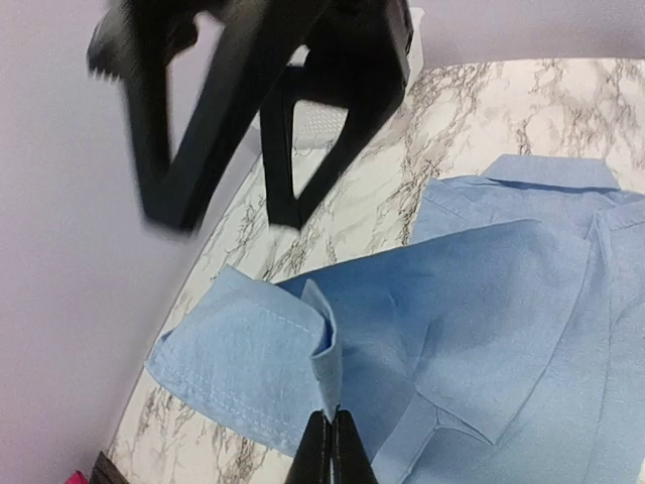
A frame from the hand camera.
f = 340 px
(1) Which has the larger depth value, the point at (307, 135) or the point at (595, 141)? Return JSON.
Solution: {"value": "point at (307, 135)"}
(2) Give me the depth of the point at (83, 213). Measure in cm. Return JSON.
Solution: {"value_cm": 43.8}
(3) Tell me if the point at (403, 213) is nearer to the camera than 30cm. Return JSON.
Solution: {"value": false}
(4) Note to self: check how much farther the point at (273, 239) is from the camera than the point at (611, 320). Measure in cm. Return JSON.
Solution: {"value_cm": 29.3}
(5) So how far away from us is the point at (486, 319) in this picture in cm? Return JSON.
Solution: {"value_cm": 26.3}
